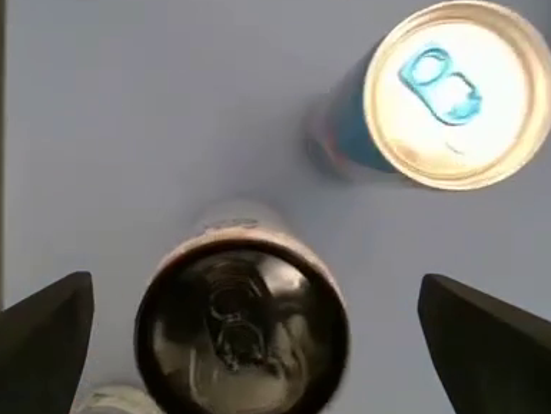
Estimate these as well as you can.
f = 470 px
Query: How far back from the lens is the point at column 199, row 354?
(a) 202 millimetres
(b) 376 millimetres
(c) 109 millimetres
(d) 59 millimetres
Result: c
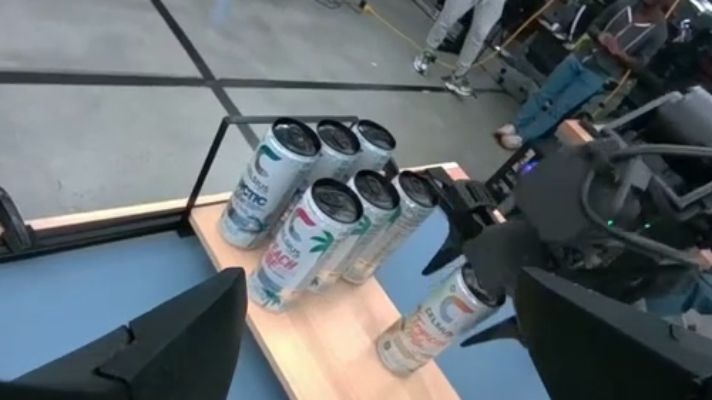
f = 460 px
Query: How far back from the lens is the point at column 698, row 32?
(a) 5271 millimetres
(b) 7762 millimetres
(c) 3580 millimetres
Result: c
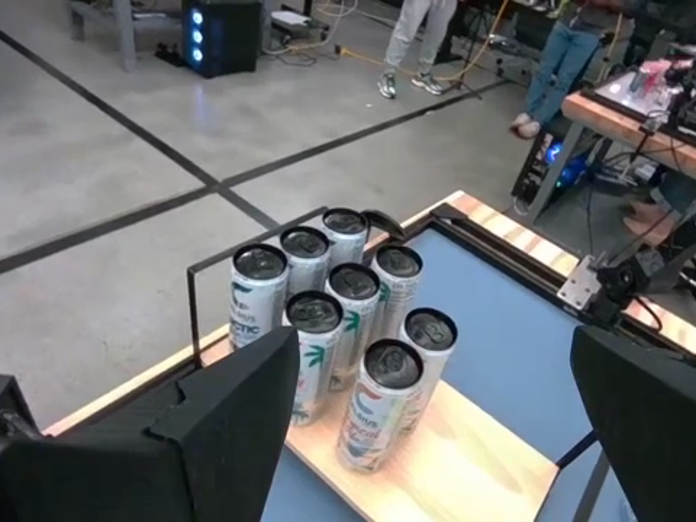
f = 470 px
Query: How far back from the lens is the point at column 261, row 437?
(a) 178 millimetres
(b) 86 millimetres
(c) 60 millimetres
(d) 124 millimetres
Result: b
